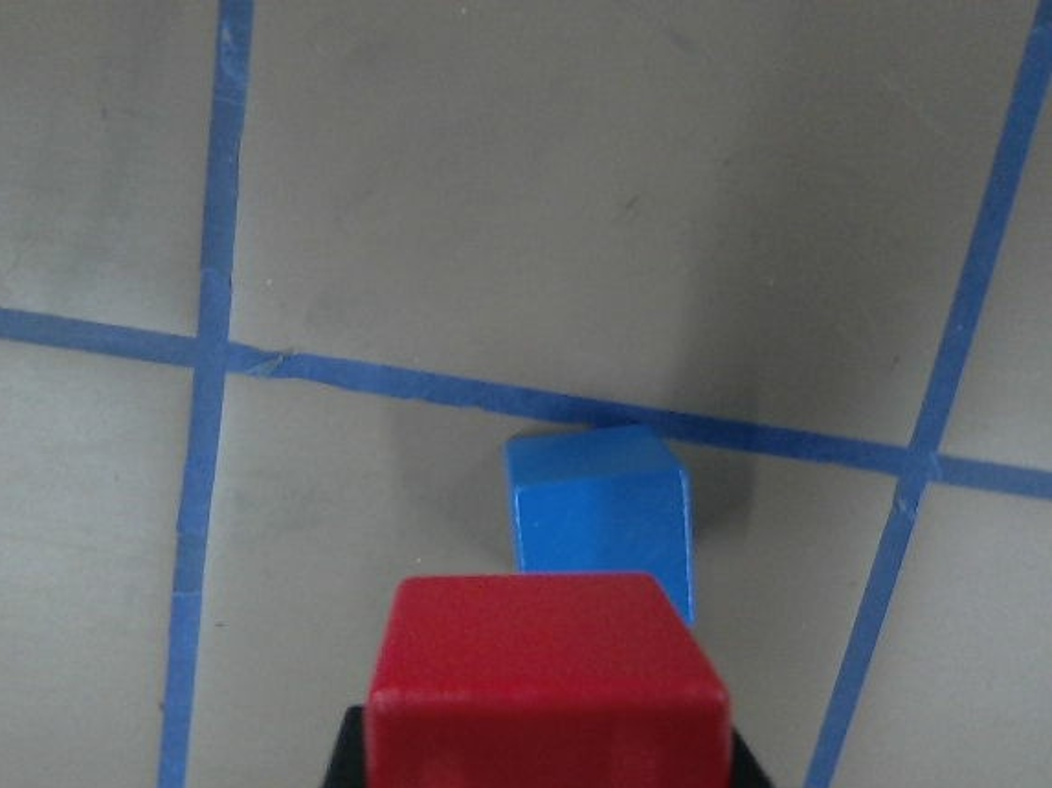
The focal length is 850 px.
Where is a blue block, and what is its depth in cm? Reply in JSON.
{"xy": [601, 495], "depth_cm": 23.5}
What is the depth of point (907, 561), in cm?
29.5
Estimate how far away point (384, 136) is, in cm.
25.6
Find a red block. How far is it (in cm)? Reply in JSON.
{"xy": [548, 711], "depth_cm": 11.7}
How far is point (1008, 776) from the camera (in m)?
0.319
